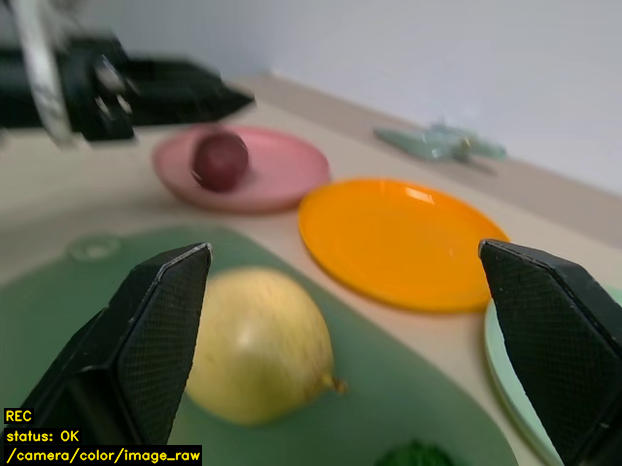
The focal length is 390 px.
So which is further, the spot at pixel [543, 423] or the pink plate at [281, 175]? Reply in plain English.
Farther: the pink plate at [281, 175]

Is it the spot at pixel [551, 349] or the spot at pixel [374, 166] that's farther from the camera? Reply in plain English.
That would be the spot at pixel [374, 166].

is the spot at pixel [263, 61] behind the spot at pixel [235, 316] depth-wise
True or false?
True.

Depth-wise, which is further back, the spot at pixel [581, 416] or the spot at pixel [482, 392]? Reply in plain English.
The more distant is the spot at pixel [482, 392].

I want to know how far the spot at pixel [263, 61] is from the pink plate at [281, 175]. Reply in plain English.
My estimate is 580 mm.

